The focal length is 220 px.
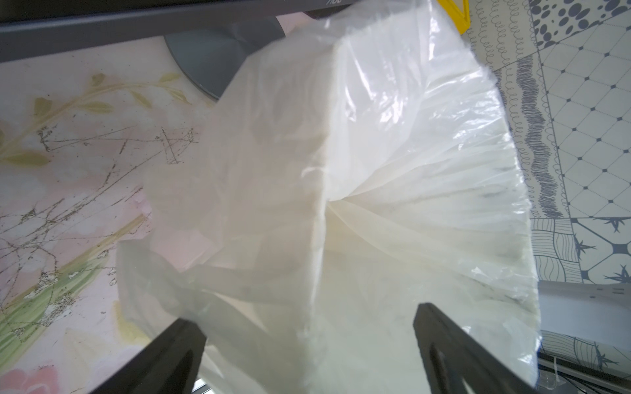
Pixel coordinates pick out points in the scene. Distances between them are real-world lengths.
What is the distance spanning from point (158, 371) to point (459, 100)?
8.52 inches

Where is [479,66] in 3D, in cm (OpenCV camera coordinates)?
(11.1, -7.8, 14.5)

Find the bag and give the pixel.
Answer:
(340, 170)

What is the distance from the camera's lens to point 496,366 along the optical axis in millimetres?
63

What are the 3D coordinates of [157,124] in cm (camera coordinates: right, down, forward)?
(-20.1, -8.3, 28.8)

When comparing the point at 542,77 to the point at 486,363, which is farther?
the point at 542,77

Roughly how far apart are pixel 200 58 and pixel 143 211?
8.63 inches

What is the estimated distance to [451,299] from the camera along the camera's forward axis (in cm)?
19.6

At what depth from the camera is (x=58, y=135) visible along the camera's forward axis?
0.237 metres

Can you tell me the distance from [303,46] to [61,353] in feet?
1.128

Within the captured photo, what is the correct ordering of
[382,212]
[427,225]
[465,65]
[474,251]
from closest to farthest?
[465,65] → [474,251] → [427,225] → [382,212]

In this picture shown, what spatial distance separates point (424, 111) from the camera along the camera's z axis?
0.169m

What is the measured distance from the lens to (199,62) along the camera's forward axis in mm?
326

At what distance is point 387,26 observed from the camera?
0.087 meters

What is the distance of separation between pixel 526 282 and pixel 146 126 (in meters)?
0.419

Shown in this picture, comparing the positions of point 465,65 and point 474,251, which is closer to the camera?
point 465,65

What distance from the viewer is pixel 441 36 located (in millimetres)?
120

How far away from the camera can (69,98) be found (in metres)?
0.246
